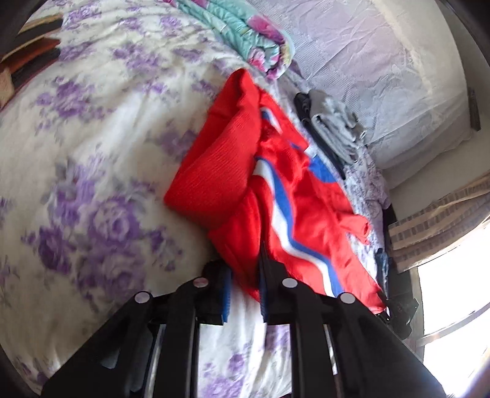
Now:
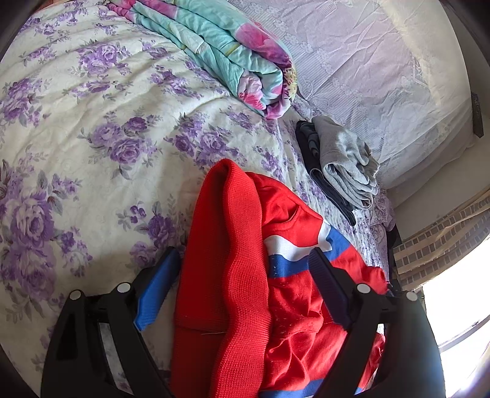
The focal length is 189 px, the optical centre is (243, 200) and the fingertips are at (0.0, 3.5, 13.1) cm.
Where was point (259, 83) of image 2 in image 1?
[262, 53]
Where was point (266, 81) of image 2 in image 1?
[268, 52]
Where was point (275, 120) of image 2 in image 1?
[274, 80]
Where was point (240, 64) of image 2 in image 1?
[250, 41]
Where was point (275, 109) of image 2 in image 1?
[274, 72]
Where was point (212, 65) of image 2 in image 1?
[231, 41]
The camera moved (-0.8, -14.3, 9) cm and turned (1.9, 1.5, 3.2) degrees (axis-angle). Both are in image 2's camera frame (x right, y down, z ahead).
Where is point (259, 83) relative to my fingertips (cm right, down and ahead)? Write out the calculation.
In image 1: (262, 53)
Lens distortion: too large to triangulate
Estimated depth ≈ 25.5 cm
Right of the camera ≈ 2.5 cm
Down from the camera ≈ -18.5 cm
Offset = (right, down, depth) - fingertips = (2.5, -18.5, 25.5) - (0.0, 3.5, 13.1) = (2.5, -22.0, 12.4) cm
Between the fingers? no
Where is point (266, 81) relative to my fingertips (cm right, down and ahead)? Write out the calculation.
In image 1: (268, 52)
Lens distortion: too large to triangulate
Estimated depth ≈ 25.5 cm
Right of the camera ≈ 3.7 cm
Down from the camera ≈ -19.1 cm
Offset = (right, down, depth) - fingertips = (3.7, -19.1, 25.5) - (0.0, 3.5, 13.1) = (3.7, -22.6, 12.4) cm
Between the fingers? no
